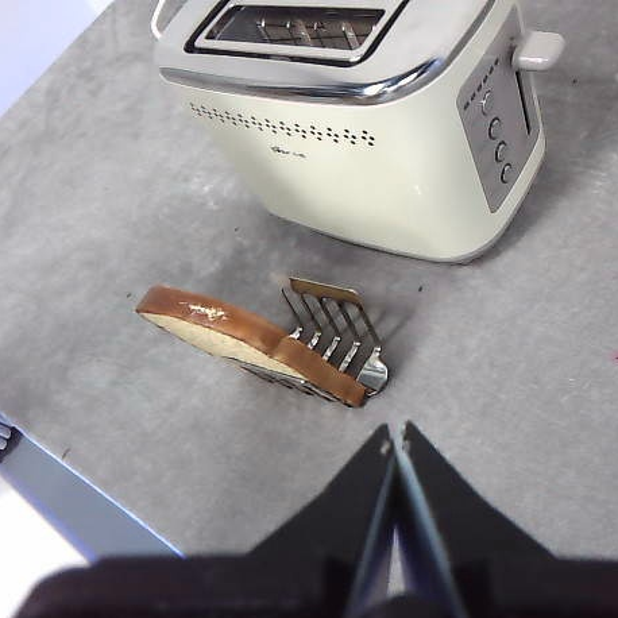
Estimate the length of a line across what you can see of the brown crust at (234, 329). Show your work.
Actual size ≈ 15.8 cm
Endpoints: (147, 291), (362, 386)
Apparent size = √((362 - 147)² + (386 - 291)²) = 235 px
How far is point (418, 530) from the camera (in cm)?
9.4
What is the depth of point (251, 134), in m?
0.429
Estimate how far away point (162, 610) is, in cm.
5.3
